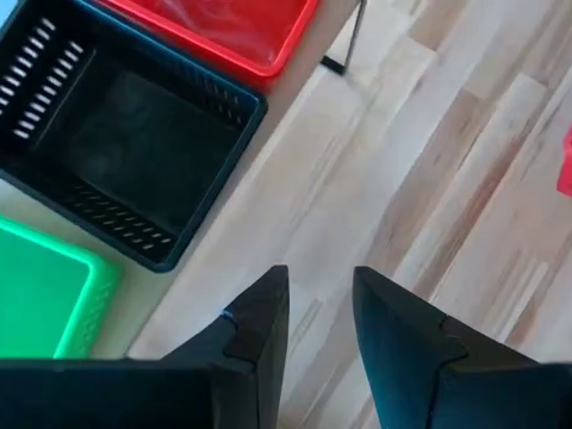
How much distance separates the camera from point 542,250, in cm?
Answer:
roughly 40.3 cm
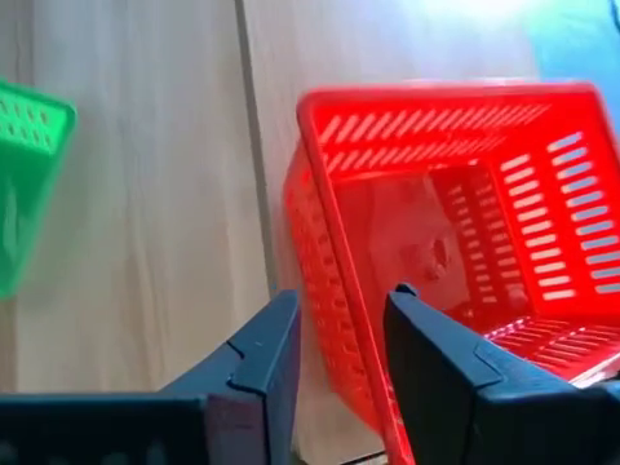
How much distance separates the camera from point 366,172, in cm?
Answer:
roughly 18.9 cm
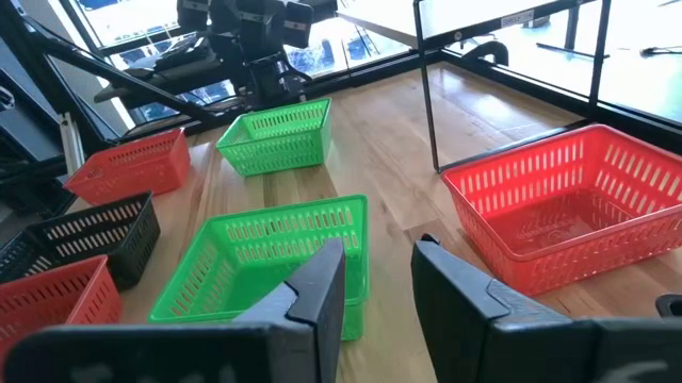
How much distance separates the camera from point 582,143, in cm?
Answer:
roughly 30.2 cm
